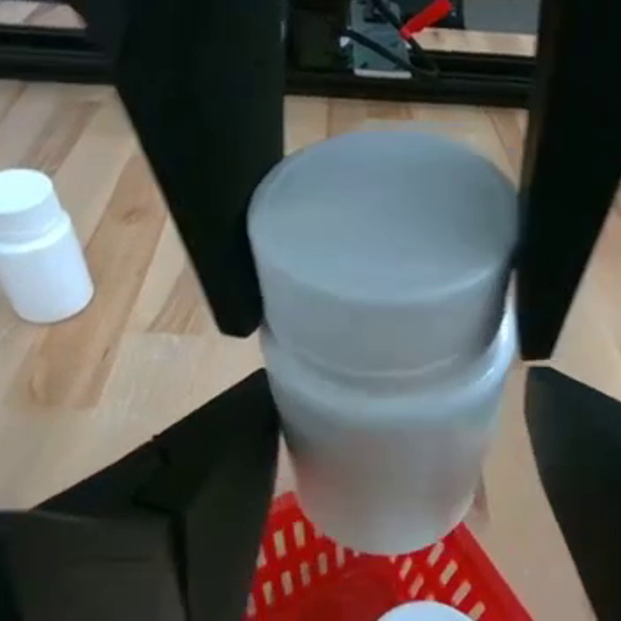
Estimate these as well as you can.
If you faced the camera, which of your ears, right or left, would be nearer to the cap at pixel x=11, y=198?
Right
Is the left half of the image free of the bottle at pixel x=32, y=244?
No
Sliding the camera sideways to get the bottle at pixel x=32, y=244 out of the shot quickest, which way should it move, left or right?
Right
